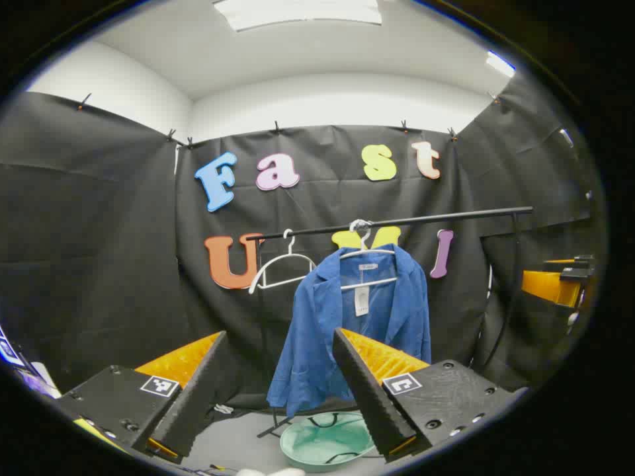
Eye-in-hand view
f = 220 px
**At which pixel can you see a rail, and how far away, in cm?**
(x=404, y=221), 45.2 cm

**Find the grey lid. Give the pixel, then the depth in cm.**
can't see any grey lid

**Can you tell how far the point at (x=311, y=90) is from the camera, in cm?**
approximately 134.7 cm

**how far is it the point at (x=142, y=163) to the point at (x=259, y=165)
In cm, please.**
approximately 58.7 cm

